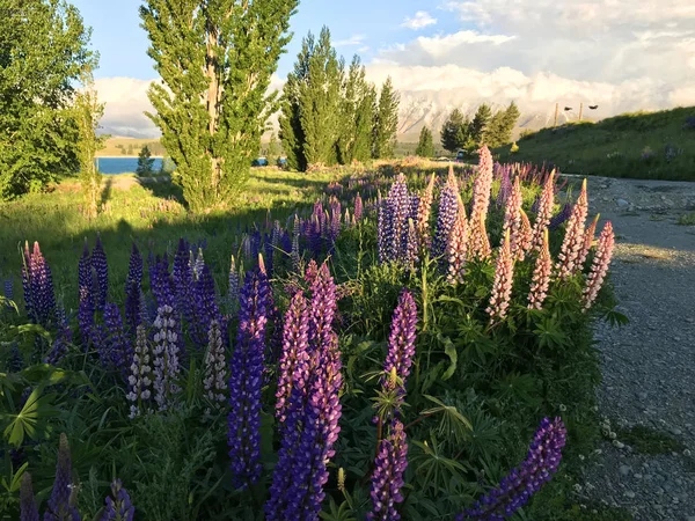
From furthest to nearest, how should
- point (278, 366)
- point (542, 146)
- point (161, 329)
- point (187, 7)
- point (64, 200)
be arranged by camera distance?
point (542, 146) > point (64, 200) > point (187, 7) > point (278, 366) > point (161, 329)

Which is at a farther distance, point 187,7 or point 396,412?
point 187,7

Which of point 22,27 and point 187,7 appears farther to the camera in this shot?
point 22,27

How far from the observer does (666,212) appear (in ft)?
44.3

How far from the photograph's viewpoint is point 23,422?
1.85m

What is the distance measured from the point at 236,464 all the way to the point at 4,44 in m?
23.6

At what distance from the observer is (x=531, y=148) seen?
37812 millimetres

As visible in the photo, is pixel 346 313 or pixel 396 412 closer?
pixel 396 412

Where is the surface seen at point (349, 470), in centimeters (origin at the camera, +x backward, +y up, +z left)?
(-220, -111, -1)

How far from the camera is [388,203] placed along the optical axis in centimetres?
444

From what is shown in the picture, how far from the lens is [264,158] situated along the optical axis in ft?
182

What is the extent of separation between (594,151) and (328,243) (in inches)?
1145

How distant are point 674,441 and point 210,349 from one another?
3640mm

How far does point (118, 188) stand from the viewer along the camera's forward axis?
69.4ft

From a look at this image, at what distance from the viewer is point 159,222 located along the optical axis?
40.4ft

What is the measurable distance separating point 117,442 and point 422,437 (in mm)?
1789

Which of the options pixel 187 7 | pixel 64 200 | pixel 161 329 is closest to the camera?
pixel 161 329

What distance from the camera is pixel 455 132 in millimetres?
69875

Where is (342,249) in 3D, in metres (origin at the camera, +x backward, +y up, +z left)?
(-5.89, 0.16, 0.07)

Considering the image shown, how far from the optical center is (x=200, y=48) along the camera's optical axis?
45.1 ft

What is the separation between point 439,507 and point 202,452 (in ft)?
3.82

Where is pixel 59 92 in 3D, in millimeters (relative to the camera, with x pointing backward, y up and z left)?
(-21750, 8807, 15042)

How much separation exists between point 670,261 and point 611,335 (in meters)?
4.45
